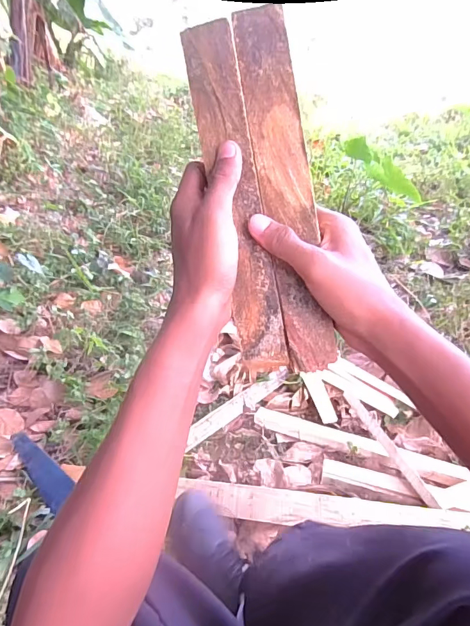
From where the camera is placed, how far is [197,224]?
285 millimetres

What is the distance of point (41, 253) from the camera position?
1.523 meters

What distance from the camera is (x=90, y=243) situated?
1.698 metres

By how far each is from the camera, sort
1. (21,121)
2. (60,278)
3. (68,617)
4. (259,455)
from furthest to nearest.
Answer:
1. (21,121)
2. (60,278)
3. (259,455)
4. (68,617)

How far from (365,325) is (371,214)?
1.520 meters

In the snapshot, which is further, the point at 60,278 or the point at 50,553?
the point at 60,278

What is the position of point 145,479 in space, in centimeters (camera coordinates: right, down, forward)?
(-6.2, 11.4, 27.9)

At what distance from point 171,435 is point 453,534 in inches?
9.25

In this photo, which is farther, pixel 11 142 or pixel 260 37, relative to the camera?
pixel 11 142

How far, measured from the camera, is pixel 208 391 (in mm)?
1086

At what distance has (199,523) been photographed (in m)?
0.639

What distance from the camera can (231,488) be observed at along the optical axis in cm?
80.0

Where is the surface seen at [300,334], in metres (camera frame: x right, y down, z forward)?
(0.051, 0.017, 0.319)

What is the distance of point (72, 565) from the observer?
0.251 meters

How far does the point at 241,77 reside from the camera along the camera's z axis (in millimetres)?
294

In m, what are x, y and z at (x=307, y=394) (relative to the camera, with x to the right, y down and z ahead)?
(0.182, 0.207, 1.033)

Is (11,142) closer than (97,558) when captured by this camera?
No

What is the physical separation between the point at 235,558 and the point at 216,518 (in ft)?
0.239

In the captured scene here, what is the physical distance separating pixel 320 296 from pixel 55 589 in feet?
0.818

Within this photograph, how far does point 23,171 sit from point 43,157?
0.547 feet

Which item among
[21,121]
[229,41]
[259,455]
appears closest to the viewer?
[229,41]

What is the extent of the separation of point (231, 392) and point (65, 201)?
142.3cm

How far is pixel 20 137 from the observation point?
2096 mm
